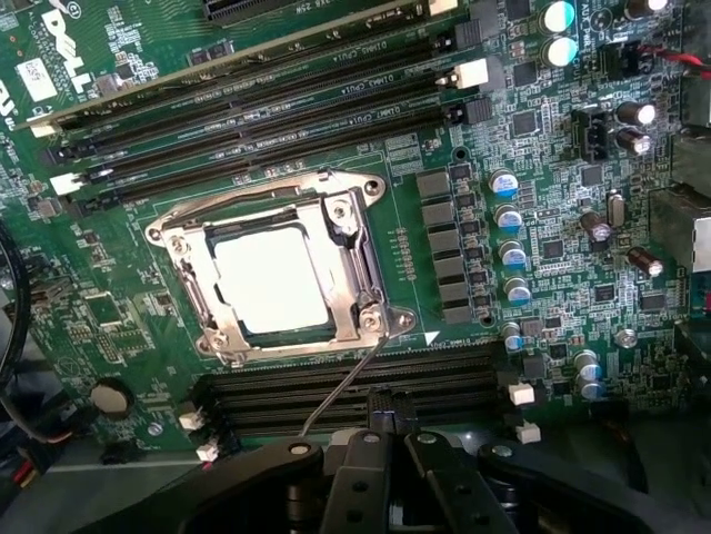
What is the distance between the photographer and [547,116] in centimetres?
13.8

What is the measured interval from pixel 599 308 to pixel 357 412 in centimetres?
10.9

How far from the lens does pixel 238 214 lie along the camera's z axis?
0.17 metres

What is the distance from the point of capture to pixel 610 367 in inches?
6.80

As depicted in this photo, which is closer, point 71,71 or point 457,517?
point 457,517

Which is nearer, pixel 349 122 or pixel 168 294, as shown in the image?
pixel 349 122

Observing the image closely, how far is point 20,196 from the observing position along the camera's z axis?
0.610ft

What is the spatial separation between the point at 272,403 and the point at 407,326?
77mm

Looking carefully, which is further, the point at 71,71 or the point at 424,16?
the point at 71,71

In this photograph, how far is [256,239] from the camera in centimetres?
16.6

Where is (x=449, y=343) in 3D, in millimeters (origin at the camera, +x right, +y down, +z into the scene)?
(39, 29, 180)

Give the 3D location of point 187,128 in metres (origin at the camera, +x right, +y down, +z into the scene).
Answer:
(-0.061, -0.052, 0.159)

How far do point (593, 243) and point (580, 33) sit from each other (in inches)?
2.63

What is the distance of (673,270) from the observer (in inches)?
6.00

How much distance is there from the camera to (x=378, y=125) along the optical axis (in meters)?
0.14

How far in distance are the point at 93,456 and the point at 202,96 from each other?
21.6 centimetres

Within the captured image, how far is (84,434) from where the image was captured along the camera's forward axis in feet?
0.85
